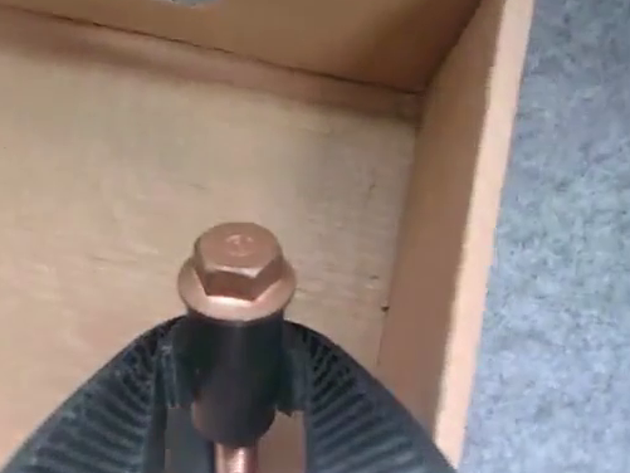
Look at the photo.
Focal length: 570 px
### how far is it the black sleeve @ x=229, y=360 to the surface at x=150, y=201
Roughly 8.6 cm.

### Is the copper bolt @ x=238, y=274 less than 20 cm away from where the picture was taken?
Yes.

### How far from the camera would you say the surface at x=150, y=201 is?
Around 17.6 cm.

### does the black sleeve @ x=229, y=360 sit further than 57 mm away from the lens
Yes.

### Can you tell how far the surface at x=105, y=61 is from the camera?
That's 18.3 cm.

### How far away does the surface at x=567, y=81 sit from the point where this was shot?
The depth is 18.2 cm.

